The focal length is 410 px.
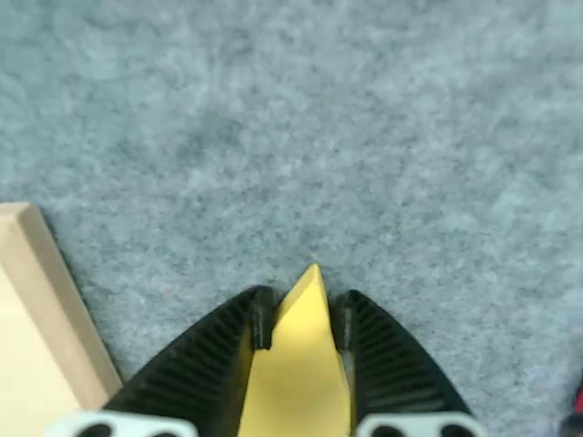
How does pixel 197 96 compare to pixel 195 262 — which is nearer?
pixel 197 96

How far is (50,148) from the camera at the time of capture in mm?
96

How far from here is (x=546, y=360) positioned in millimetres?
131

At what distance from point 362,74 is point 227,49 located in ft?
0.094

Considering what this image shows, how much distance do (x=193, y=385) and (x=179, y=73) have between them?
2.57 inches

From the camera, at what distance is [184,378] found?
0.085 m

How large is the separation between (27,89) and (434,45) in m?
0.087

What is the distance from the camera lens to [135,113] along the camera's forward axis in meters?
0.092

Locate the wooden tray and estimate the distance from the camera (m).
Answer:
(46,291), 0.105 m

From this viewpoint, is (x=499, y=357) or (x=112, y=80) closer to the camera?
(x=112, y=80)

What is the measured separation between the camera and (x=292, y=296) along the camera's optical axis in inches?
4.30

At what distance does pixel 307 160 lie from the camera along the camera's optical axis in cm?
9.7

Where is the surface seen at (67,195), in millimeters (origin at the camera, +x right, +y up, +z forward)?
(-57, 6, 101)

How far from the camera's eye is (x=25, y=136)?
0.308 feet

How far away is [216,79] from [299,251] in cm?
4.8

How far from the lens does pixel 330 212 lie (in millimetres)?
104

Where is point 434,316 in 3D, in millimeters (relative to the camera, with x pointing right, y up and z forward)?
(39, -29, 121)
